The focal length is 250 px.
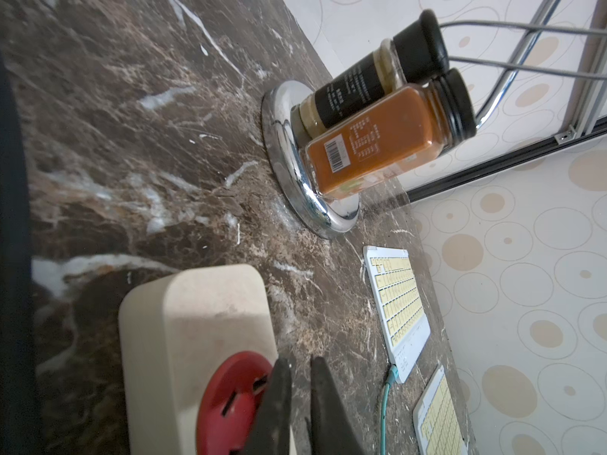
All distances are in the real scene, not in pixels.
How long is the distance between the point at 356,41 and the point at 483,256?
0.644 metres

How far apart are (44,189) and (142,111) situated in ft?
0.181

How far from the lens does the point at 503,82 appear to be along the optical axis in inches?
6.99

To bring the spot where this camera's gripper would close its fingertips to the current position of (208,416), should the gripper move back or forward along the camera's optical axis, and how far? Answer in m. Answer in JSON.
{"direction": "back", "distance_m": 0.022}

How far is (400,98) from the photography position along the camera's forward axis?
162 mm

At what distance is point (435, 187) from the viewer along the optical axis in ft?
2.767

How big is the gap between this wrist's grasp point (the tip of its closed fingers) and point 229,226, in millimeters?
81

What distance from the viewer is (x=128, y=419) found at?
3.16 inches

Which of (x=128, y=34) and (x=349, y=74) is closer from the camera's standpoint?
(x=128, y=34)

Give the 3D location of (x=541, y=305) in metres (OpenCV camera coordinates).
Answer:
(0.592, 0.181, 0.647)

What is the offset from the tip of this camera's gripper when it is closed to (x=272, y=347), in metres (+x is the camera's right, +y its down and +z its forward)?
(-0.011, -0.004, 0.010)

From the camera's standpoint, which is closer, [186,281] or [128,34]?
[186,281]

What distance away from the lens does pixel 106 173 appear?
0.098 m

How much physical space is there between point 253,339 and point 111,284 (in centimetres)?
5.4

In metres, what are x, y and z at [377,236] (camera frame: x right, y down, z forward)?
(0.114, 0.013, 0.396)

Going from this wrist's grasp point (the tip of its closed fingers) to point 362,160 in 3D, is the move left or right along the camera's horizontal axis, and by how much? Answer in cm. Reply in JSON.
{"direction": "right", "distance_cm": 4.2}

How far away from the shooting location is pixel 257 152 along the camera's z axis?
0.188m

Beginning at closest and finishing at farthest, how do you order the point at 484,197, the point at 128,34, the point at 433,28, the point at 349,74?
the point at 128,34, the point at 433,28, the point at 349,74, the point at 484,197

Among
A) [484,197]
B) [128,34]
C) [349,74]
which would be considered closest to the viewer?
[128,34]

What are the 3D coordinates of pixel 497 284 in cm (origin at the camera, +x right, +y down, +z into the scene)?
(52.8, 14.5, 70.5)

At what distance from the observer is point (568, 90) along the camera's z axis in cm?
57.9

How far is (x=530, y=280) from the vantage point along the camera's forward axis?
67.2 centimetres

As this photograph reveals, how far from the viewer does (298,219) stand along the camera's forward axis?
8.26 inches

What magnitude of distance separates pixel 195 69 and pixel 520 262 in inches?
33.72

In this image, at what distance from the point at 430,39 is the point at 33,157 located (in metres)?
0.206

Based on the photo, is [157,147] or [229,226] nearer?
[157,147]

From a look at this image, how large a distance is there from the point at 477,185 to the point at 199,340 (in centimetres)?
93.2
